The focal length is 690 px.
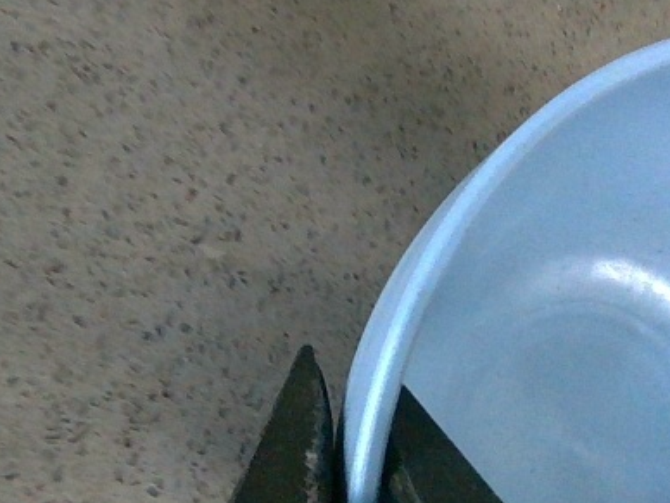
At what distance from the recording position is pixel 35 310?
5.53 inches

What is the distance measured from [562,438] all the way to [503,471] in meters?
0.015

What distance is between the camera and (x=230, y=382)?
0.158 m

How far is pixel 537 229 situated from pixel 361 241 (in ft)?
0.211

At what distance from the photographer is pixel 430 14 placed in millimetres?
216

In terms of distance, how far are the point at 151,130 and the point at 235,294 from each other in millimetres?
44

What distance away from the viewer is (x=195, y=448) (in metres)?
0.151

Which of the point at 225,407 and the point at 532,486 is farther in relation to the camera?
the point at 225,407

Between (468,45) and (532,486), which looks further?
(468,45)

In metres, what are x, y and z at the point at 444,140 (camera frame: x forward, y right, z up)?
(0.207, 0.032, 0.033)

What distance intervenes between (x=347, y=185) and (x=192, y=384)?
68 millimetres

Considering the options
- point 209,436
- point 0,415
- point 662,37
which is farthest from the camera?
point 662,37

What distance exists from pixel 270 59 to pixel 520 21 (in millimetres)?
99

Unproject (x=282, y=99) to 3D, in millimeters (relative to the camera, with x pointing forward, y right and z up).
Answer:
(182, -14, 41)

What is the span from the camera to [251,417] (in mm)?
159

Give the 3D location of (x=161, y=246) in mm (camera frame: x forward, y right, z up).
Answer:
(157, -40, 1)

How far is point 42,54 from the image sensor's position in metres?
0.153

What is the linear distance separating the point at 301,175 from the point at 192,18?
5.0 cm

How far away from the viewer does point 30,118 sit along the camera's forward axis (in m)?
0.148

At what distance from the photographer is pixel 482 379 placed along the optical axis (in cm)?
13.2

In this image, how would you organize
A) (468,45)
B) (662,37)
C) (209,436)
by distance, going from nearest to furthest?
(209,436) < (468,45) < (662,37)

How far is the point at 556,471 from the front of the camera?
0.452 ft
